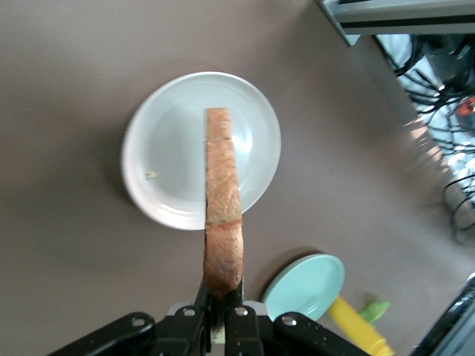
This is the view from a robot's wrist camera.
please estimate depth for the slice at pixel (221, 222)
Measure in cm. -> 11.4 centimetres.
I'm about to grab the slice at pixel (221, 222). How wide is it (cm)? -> 1.4 centimetres.
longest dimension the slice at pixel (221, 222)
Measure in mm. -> 95 millimetres.
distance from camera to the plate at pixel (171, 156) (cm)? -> 35.3 centimetres.
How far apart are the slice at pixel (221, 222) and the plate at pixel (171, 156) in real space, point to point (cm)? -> 25.5 centimetres.
